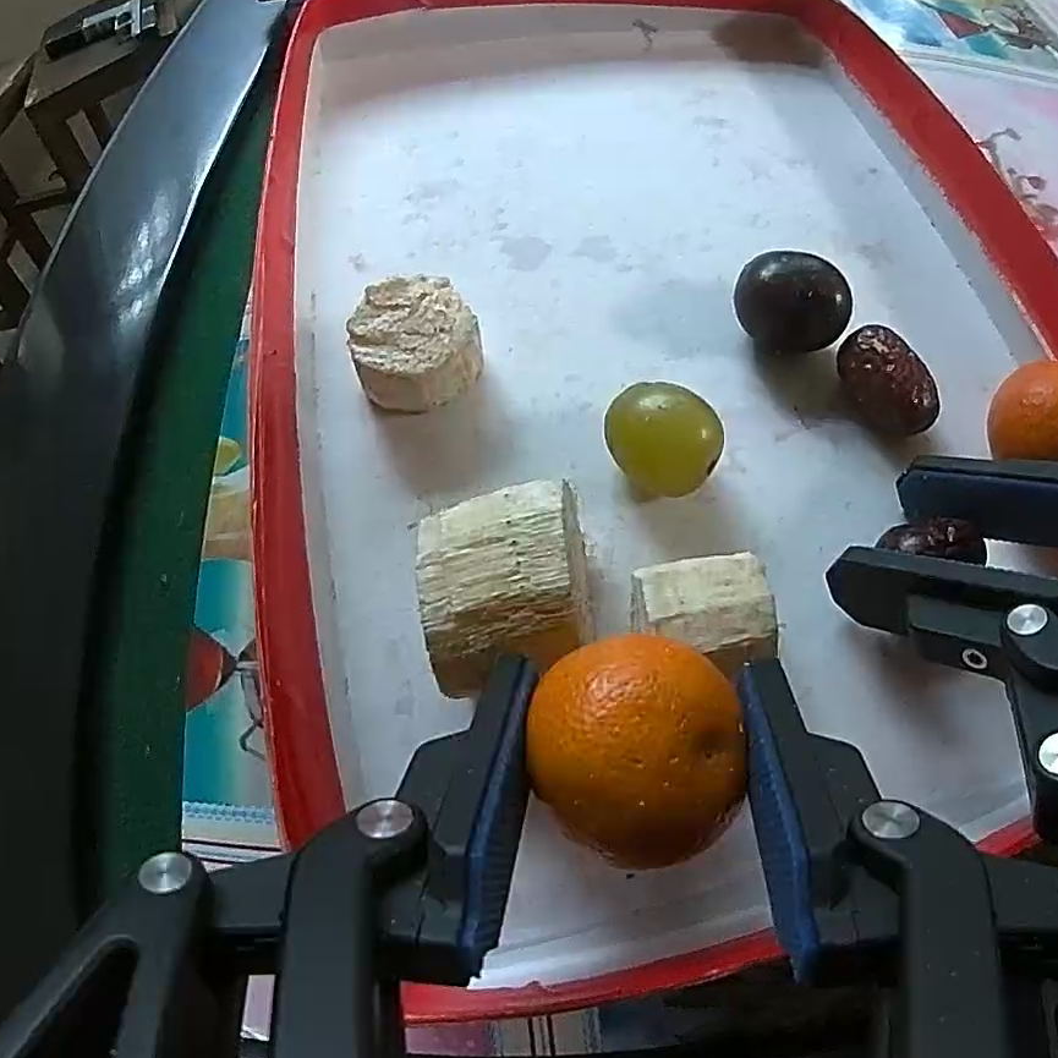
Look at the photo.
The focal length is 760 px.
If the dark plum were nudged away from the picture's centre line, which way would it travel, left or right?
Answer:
Right
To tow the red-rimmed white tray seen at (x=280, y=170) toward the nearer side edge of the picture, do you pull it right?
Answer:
No
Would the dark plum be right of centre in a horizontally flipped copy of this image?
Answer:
No
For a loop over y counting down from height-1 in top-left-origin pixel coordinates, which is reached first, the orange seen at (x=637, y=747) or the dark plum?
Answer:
The orange
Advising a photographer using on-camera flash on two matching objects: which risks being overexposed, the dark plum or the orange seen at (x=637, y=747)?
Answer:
The orange
